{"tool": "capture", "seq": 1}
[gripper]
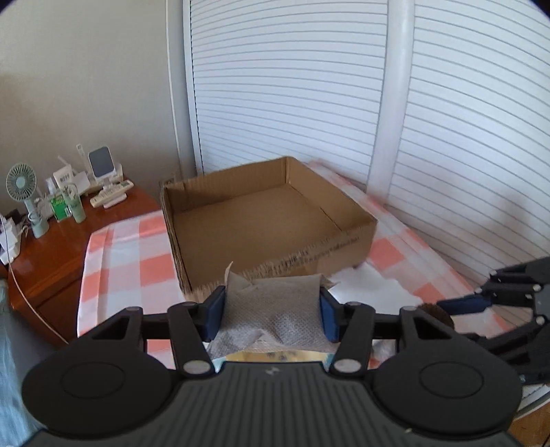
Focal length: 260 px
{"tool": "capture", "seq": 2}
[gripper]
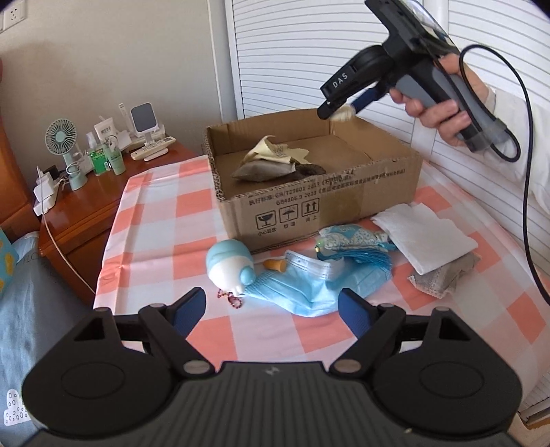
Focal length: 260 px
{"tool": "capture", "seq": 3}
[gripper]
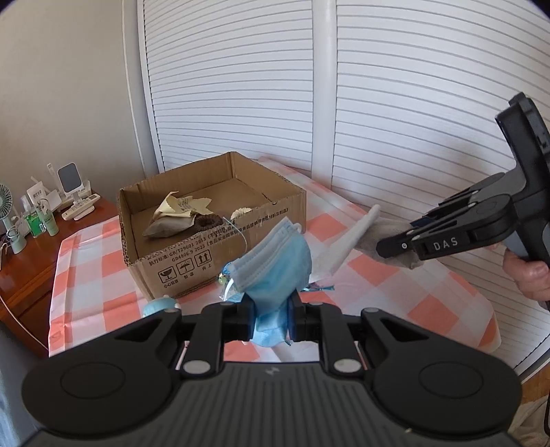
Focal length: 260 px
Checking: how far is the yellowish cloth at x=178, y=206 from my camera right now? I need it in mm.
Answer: ~414 mm
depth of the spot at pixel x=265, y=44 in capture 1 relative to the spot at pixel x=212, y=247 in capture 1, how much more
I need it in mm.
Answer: ~170 mm
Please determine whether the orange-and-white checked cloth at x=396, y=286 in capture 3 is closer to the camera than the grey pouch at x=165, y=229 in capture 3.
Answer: Yep
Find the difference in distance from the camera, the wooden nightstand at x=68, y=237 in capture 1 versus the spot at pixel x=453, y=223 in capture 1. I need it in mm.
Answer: ~78 mm
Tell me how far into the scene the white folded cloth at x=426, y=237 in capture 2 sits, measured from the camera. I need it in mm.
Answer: ~244 mm
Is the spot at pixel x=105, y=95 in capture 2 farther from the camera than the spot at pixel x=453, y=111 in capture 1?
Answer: Yep
